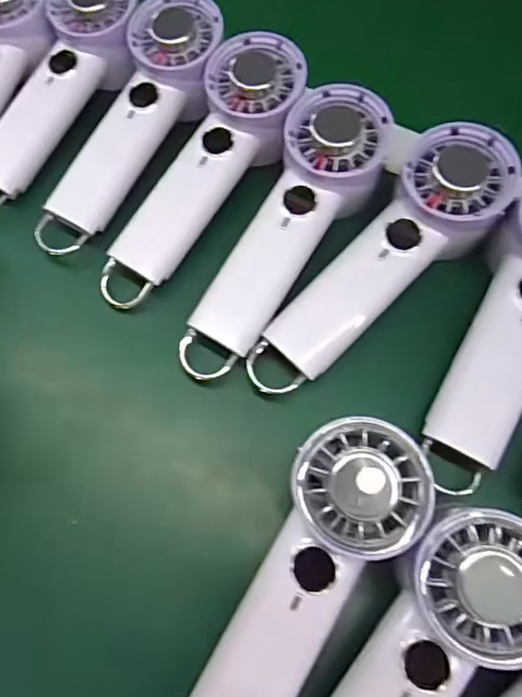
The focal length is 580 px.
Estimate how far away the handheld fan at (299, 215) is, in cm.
35.6
